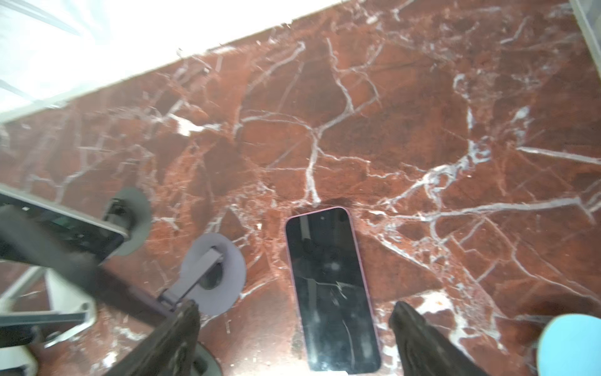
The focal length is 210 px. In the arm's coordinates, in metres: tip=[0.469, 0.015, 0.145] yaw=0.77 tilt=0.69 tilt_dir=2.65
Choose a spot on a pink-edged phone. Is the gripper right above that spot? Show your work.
Pink-edged phone: pixel (331, 290)
Going straight down, the gripper lands at: (325, 267)
Offset right in the image ≈ 0.007 m
Offset up in the image ≈ -0.020 m
Image right, in the arm's axes = (cos(yaw), sin(yaw)) = (cos(0.77), sin(0.77)) = (0.718, 0.696)
Image up, in the arm's axes = (-sin(yaw), cos(yaw)) = (-0.696, 0.718)
Move = offset right × image right + offset up × image up = 0.007 × (0.718, 0.696) + (-0.020) × (-0.696, 0.718) = (0.019, -0.009) m
Target = tip + move = (0.469, 0.015) + (0.019, -0.009) = (0.488, 0.006) m
Distance to move = √(0.019² + (-0.009)²) = 0.021 m
Lined up (within 0.02 m)? 0.021 ≥ 0.02, so no
